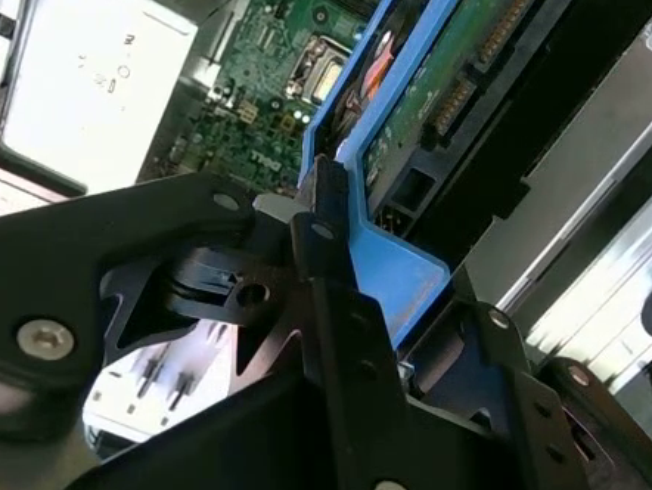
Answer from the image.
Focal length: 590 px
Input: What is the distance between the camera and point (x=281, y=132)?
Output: 18.6 inches
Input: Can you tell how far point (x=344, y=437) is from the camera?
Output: 2.8 inches
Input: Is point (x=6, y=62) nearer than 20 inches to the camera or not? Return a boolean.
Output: True
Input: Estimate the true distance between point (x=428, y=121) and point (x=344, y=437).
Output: 3.4 inches
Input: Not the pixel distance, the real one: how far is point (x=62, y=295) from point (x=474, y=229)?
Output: 3.8 inches
